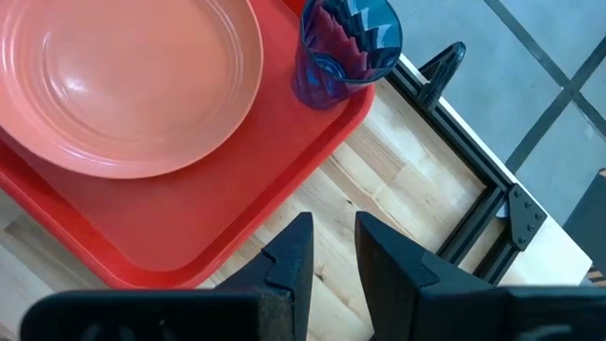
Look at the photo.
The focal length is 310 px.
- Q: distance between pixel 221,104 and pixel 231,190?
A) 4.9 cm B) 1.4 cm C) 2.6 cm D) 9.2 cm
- D)
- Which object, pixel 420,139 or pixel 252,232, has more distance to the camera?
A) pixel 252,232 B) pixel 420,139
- B)
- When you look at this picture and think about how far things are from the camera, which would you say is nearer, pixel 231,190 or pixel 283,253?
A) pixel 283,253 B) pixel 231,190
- A)
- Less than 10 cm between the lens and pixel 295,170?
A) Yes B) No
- B)
